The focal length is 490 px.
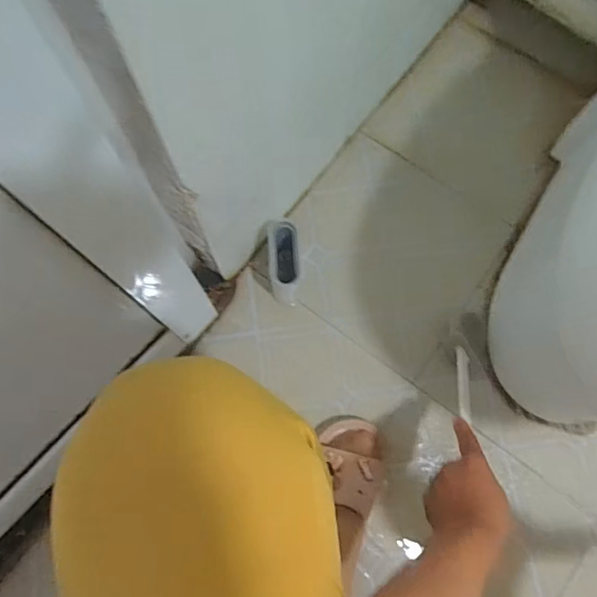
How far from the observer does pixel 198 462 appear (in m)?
0.225

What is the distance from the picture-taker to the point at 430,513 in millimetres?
478

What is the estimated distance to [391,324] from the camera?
699 millimetres

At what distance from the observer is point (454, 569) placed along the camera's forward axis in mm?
346

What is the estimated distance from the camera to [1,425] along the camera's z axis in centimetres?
54.7

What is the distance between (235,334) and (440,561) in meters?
0.409

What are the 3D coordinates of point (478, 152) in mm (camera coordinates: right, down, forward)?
(295, -240, 796)

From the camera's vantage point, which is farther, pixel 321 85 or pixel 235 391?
pixel 321 85

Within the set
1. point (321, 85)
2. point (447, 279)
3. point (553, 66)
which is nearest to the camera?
point (321, 85)

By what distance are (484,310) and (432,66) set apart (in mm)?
433

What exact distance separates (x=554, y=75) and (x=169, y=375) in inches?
33.43

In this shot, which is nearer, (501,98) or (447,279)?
(447,279)

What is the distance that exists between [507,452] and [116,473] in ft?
1.919

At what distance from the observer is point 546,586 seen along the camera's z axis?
620mm

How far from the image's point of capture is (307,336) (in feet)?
2.286

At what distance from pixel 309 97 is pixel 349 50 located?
0.086 meters

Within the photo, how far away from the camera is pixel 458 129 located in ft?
2.651

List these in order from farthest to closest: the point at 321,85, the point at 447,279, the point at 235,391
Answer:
the point at 447,279 > the point at 321,85 > the point at 235,391

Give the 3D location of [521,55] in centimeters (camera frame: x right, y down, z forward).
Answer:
(37.7, -41.0, 82.0)

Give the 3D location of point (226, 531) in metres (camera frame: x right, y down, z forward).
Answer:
(-0.033, 0.107, 0.223)

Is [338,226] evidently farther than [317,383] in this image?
Yes

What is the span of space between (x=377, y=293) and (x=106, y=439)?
20.53 inches

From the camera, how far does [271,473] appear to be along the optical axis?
0.810 ft
